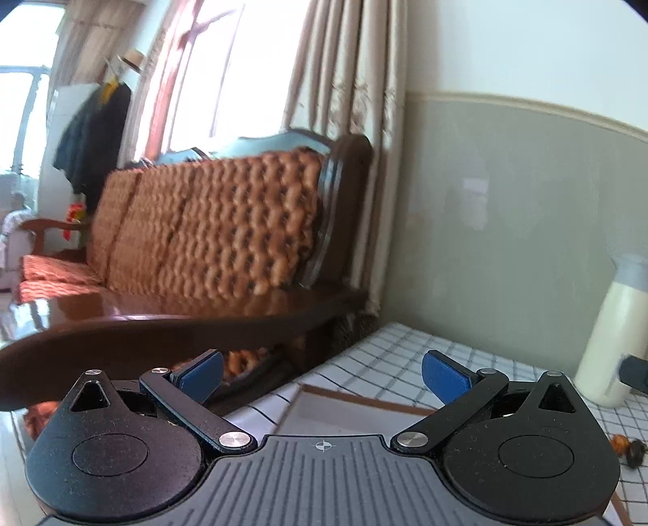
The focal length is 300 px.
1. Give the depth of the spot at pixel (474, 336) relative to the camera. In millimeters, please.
around 596mm
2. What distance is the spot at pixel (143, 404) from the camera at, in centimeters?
around 7.7cm
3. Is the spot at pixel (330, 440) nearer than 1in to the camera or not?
no
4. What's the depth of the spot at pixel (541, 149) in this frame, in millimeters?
around 472mm
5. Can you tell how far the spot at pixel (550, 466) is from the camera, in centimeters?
around 4.1cm
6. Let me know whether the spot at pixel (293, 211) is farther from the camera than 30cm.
yes
